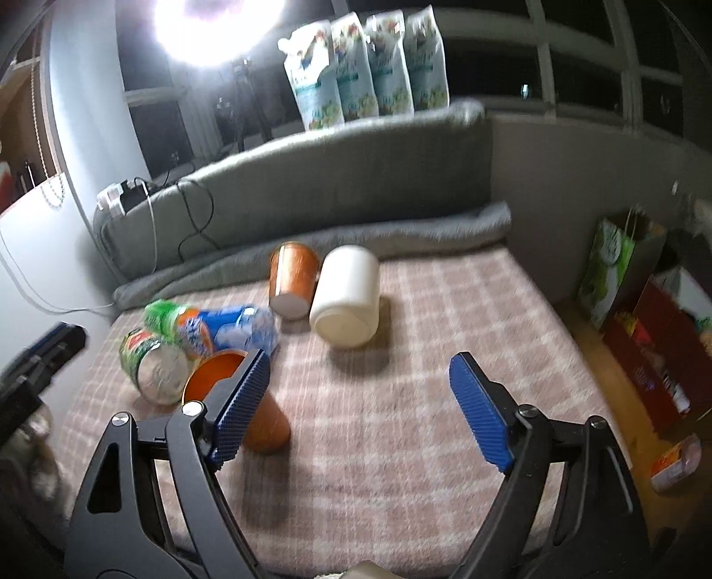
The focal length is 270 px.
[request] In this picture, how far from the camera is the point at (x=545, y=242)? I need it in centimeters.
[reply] It's 45 centimeters away.
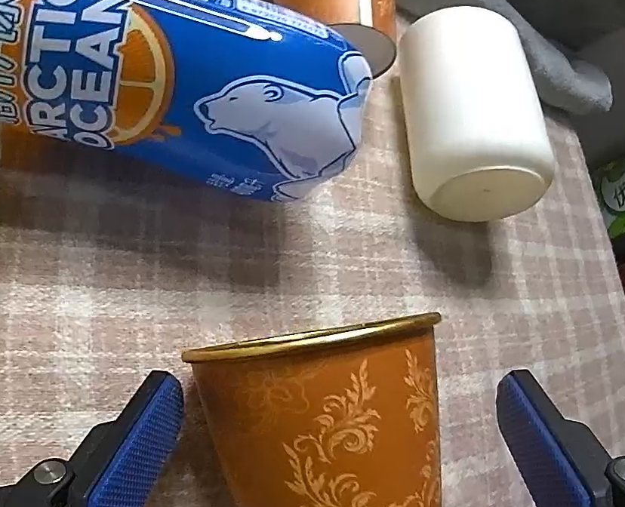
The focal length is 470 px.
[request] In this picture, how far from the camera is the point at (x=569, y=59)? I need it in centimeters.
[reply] It's 37 centimeters away.
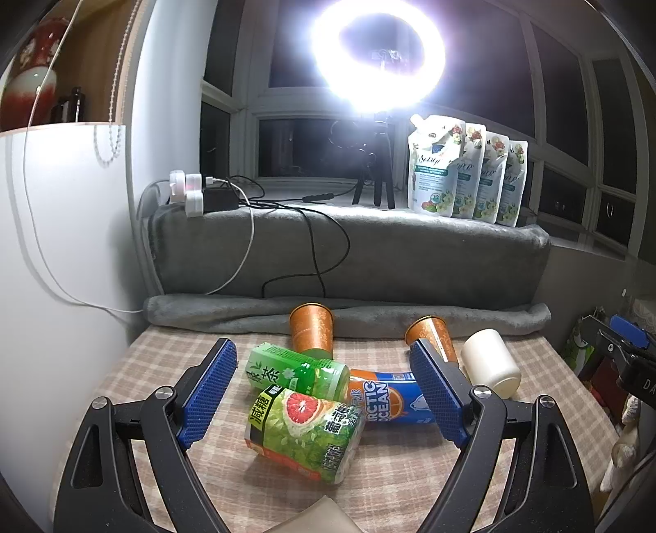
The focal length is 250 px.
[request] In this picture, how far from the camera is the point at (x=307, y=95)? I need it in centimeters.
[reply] It's 92 centimeters away.
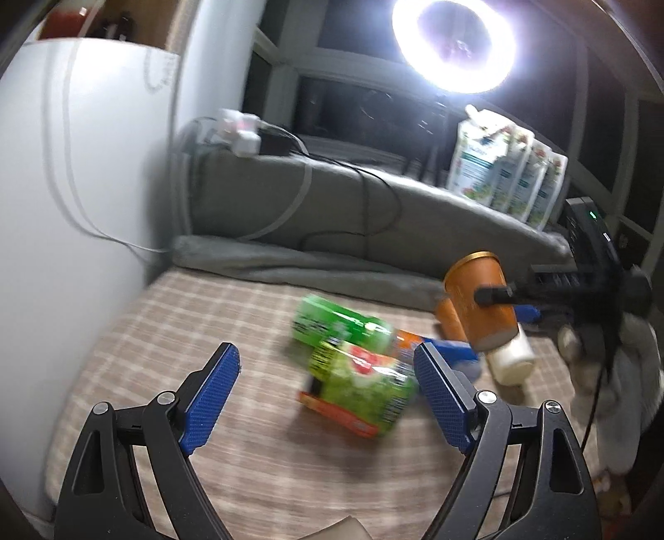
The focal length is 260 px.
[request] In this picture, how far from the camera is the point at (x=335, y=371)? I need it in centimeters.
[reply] It's 21 centimeters away.
